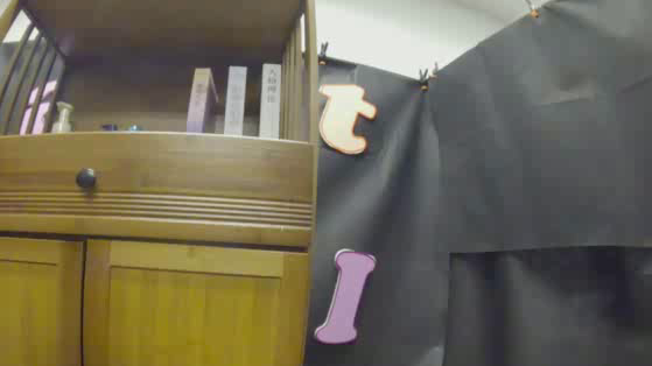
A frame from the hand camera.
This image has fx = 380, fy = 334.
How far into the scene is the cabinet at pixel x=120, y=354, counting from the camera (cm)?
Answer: approx. 35.1 cm
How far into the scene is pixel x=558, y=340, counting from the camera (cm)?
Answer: approx. 66.0 cm
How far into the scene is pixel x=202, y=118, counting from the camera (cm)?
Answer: approx. 70.8 cm
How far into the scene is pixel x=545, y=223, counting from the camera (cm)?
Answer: approx. 77.9 cm
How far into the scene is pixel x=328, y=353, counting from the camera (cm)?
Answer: approx. 96.7 cm
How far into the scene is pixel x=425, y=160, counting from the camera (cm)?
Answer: approx. 124.1 cm
